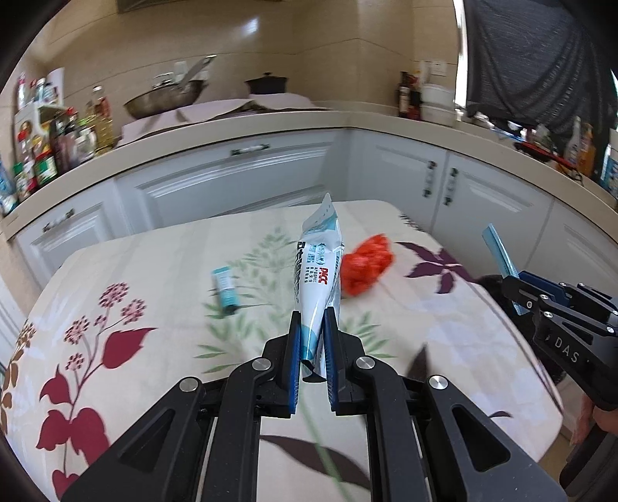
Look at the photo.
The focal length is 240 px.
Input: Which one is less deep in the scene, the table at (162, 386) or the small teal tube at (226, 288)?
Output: the table
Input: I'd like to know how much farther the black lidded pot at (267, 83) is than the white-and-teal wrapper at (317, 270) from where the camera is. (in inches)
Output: 24 in
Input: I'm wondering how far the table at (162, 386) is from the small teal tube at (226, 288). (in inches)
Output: 5 in
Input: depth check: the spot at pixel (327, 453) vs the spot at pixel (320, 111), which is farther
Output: the spot at pixel (320, 111)
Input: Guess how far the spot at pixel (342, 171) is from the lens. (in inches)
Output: 35 in
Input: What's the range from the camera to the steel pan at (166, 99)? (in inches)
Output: 20 in
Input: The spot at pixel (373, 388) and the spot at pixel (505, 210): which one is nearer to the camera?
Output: the spot at pixel (373, 388)
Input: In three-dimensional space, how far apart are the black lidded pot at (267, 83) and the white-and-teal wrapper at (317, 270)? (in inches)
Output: 38 in
